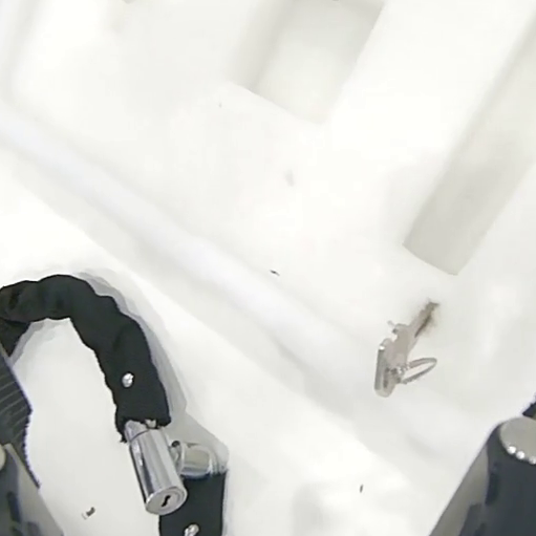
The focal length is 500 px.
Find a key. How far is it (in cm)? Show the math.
Position in the image: (400, 360)
Endpoints: (392, 329), (425, 374)
Apparent size = sqrt((425 - 392)^2 + (374 - 329)^2) = 56 px
True size: about 2.1 cm
Distance from the camera = focal length * true size / apparent size = 500 * 2.1 / 56 = 18.8 cm
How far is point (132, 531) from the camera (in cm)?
28.3
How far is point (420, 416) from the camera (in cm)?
21.4
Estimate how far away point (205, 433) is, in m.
0.260
